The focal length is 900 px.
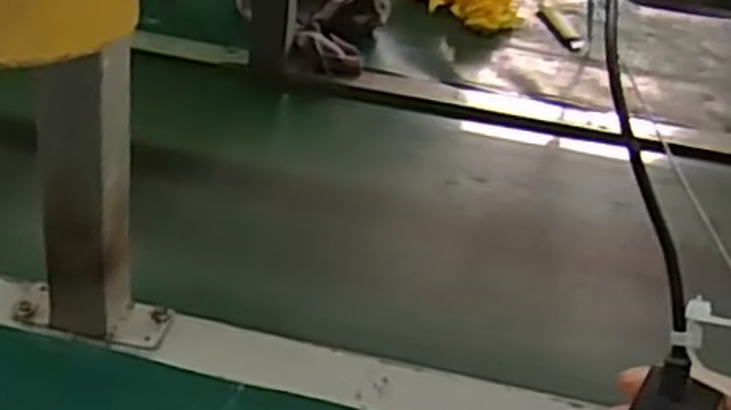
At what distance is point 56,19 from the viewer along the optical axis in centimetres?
35.2

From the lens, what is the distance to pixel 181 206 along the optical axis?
729 mm

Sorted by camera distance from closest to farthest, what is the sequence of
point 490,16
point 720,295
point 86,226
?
1. point 86,226
2. point 720,295
3. point 490,16

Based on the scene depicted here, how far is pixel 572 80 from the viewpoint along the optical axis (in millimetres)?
1019

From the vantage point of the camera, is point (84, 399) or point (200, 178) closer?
point (84, 399)

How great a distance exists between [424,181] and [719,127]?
366 mm

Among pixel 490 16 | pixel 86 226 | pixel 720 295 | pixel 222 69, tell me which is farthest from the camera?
pixel 490 16

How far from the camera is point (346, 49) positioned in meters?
0.958

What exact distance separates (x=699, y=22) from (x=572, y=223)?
0.542 meters

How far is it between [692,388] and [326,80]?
28.63 inches

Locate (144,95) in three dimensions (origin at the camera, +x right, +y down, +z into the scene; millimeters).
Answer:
(-226, -112, 910)

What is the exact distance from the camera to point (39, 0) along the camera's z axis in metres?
0.343

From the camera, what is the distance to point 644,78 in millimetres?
1033

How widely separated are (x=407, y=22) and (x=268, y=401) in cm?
67.4

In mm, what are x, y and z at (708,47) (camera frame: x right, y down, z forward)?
(429, -197, 1134)

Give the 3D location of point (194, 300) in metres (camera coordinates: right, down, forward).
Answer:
(-0.128, 0.071, 0.669)

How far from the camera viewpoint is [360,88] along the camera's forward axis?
0.959 meters

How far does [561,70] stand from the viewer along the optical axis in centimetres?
103.7

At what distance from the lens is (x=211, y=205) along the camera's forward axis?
740 millimetres

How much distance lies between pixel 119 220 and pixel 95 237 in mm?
22

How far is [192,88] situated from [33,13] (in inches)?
22.96

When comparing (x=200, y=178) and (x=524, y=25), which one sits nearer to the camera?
(x=200, y=178)

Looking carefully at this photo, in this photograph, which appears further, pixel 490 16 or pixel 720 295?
pixel 490 16
